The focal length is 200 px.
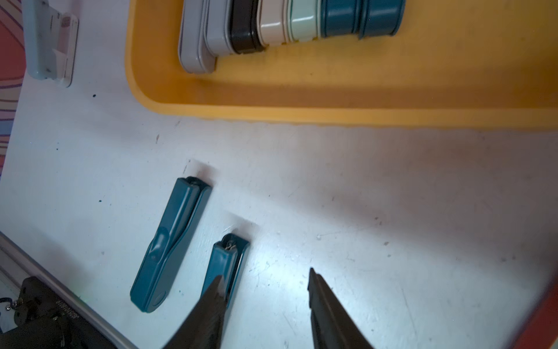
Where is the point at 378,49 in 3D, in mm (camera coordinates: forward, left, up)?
(175, -96, 104)

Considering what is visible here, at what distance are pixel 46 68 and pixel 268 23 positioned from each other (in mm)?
335

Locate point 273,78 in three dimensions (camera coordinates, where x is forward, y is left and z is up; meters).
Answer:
(0.203, -0.001, 0.092)

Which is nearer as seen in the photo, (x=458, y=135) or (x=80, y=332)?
(x=458, y=135)

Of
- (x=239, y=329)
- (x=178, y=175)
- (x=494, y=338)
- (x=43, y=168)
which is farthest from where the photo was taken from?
(x=43, y=168)

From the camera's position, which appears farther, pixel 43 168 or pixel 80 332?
pixel 43 168

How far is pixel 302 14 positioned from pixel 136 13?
0.148 meters

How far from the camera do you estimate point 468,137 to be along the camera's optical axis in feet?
0.511

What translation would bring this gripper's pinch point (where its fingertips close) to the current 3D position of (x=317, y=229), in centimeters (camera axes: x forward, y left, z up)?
(9.1, -4.3, 0.1)

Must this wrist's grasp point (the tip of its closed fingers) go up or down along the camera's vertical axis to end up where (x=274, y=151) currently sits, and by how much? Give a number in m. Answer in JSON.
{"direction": "up", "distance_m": 0.072}

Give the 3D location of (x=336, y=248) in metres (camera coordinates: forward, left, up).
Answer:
(0.181, -0.059, -0.064)

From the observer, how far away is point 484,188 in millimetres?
152

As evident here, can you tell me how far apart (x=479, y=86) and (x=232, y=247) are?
24.4 cm

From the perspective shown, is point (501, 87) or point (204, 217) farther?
point (204, 217)

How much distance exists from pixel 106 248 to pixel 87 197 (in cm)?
7.7

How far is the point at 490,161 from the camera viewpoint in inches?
5.95

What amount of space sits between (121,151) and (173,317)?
20.9 cm

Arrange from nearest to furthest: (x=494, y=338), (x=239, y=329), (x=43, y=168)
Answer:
(x=494, y=338) < (x=239, y=329) < (x=43, y=168)

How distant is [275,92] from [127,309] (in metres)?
0.308

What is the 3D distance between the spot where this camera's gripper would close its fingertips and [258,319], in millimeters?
137

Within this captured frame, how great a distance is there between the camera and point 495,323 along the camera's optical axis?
0.479 feet

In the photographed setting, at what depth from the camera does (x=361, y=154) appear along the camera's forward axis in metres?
0.178

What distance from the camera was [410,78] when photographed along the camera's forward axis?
167mm

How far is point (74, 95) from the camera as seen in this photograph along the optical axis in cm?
29.9

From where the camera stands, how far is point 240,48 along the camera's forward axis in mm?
186

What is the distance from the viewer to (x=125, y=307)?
25.1cm

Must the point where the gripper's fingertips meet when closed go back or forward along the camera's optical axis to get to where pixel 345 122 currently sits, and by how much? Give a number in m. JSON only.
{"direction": "forward", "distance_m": 0.019}
